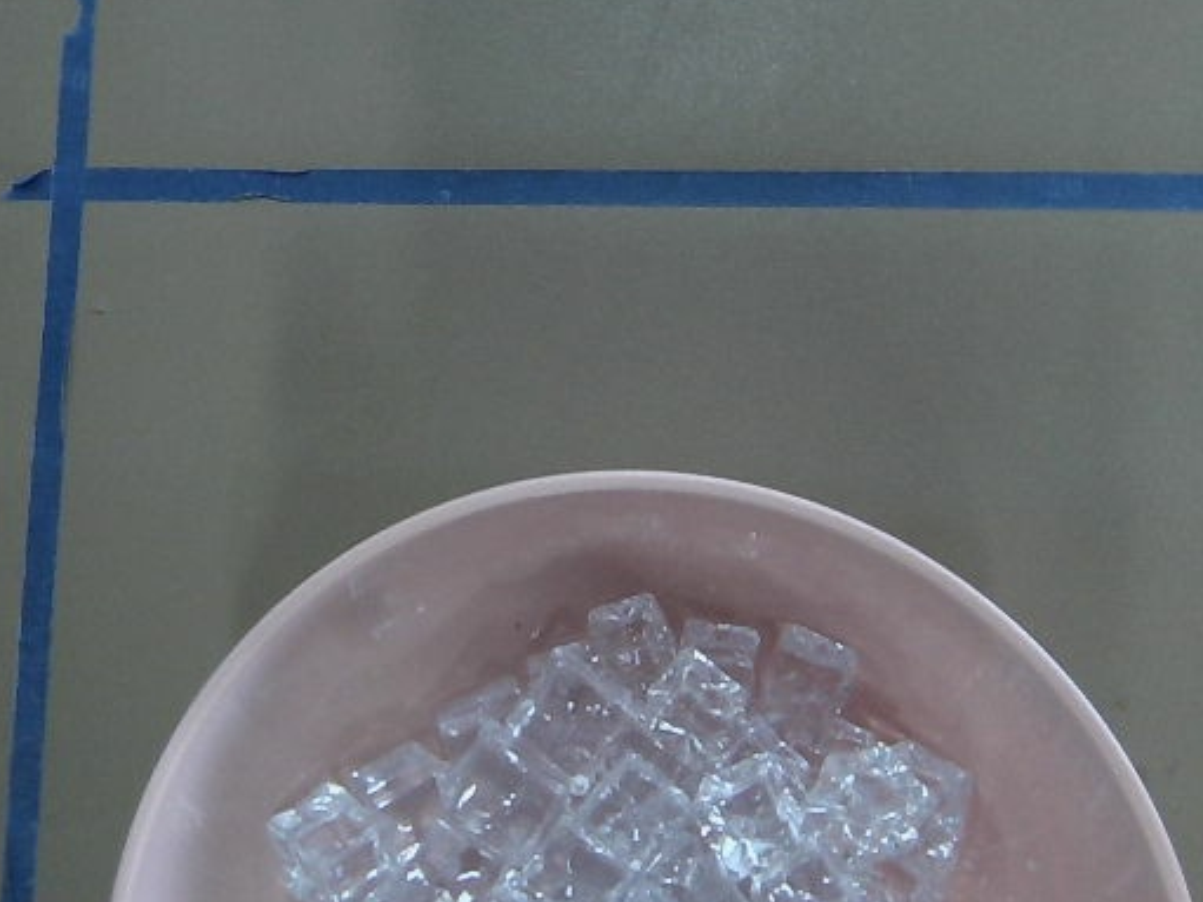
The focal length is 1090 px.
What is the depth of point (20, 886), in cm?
31.4
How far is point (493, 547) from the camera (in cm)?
23.4
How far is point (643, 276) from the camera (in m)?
0.308
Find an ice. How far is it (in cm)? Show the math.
Pixel: (728, 644)
Edge pixels: (681, 645), (755, 660)
Apparent size = sqrt((755 - 681)**2 + (660 - 645)**2) = 76 px
True size ~ 1.8 cm
Distance from the camera = focal length * true size / apparent size = 1090 * 1.8 / 76 = 25.8 cm
